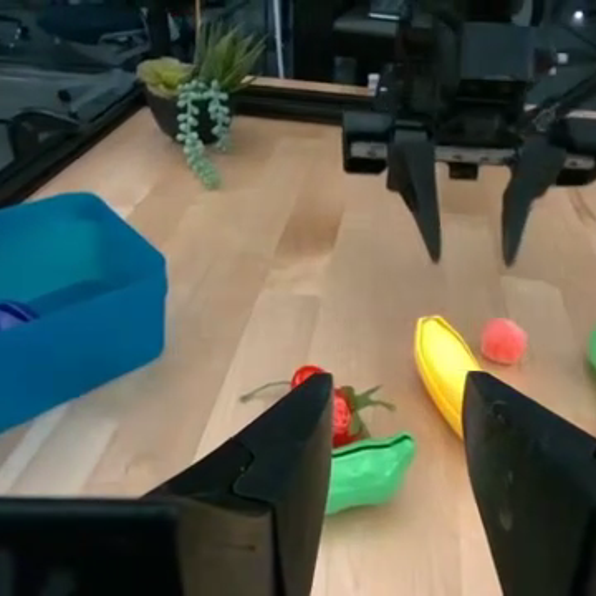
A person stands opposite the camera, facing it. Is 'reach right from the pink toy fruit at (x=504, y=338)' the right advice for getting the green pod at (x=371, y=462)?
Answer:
yes
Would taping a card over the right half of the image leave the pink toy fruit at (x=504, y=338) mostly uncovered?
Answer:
no
